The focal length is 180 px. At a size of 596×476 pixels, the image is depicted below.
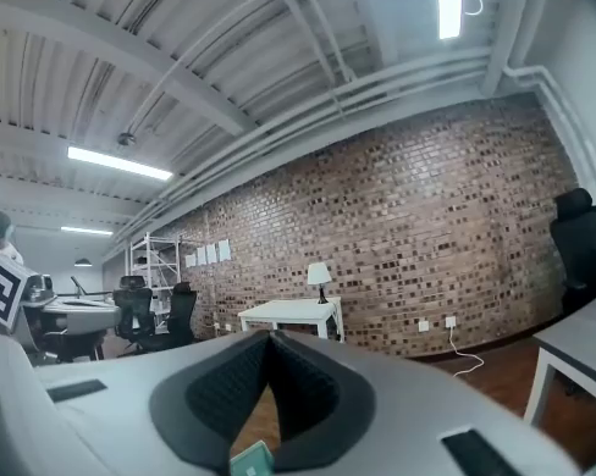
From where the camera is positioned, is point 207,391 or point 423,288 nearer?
point 207,391

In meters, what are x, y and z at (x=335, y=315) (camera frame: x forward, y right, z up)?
(1.662, 0.359, -0.721)

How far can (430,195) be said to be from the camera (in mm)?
1484

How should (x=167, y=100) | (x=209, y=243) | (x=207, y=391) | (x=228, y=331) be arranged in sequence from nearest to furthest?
(x=207, y=391) < (x=167, y=100) < (x=228, y=331) < (x=209, y=243)

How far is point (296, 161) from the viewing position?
2050 mm

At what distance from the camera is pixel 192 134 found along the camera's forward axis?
73.44 inches

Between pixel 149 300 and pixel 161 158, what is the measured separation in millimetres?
2003

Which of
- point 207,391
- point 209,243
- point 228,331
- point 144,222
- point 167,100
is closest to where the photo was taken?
point 207,391

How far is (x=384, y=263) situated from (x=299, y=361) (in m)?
1.721

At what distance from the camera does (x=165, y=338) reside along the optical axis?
1530 mm

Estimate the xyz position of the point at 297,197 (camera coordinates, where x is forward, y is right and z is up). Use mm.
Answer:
(2010, -2, 452)

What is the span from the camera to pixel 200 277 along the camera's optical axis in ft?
8.390

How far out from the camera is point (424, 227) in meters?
1.496

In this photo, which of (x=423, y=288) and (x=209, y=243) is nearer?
(x=423, y=288)

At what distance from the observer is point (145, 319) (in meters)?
1.680

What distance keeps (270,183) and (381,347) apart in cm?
211.0

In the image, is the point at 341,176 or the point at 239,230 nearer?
the point at 341,176

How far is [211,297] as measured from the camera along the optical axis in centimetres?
243.2

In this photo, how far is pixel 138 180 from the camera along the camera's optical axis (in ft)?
7.511

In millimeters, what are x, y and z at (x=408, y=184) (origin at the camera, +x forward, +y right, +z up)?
(1567, 1023, 476)

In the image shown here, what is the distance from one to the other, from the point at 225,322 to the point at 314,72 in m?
3.179

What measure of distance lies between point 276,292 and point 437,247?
1.646 m

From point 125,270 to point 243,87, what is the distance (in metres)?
5.859
